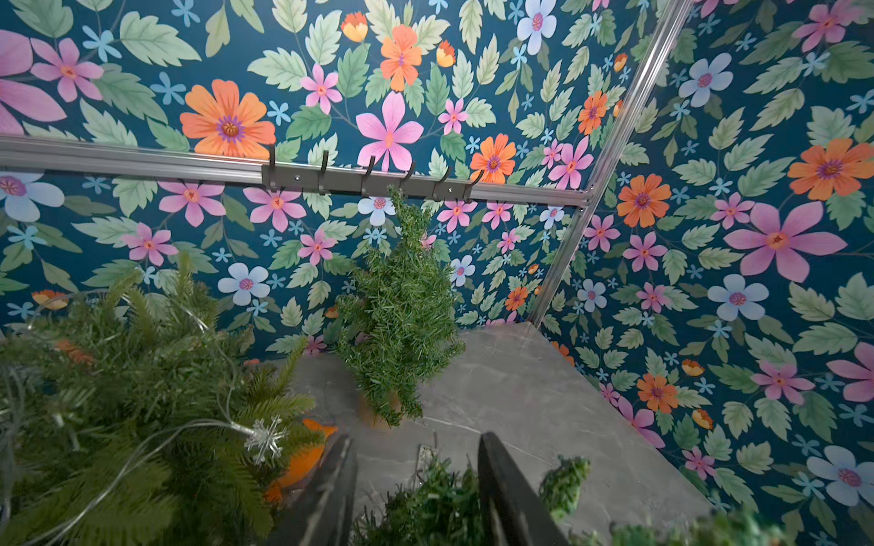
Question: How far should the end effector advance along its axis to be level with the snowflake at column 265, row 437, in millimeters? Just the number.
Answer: 87

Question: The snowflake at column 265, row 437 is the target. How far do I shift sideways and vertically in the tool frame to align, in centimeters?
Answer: 11.5 to the left, then 11.3 down

